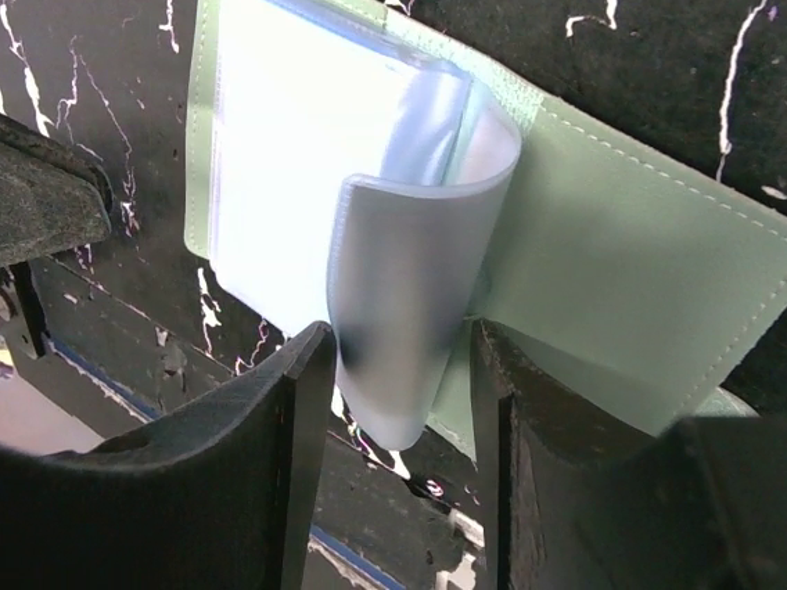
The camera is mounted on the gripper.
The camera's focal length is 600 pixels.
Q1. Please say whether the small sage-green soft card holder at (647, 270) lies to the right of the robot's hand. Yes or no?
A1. yes

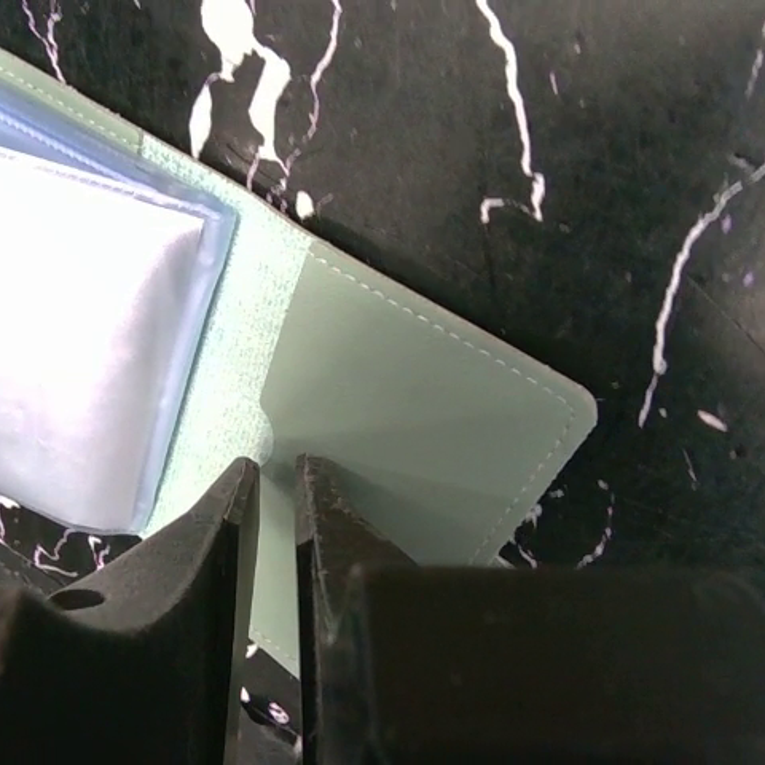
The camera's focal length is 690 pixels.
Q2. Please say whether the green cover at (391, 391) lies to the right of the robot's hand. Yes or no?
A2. yes

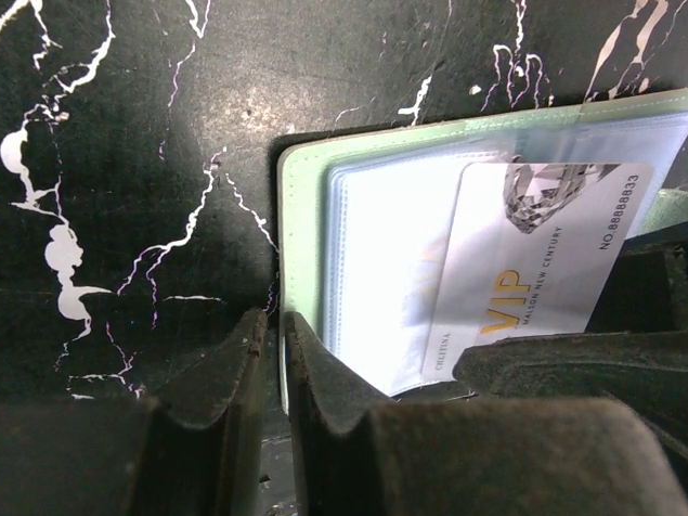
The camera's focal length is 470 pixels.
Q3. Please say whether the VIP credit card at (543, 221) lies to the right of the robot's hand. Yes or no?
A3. yes

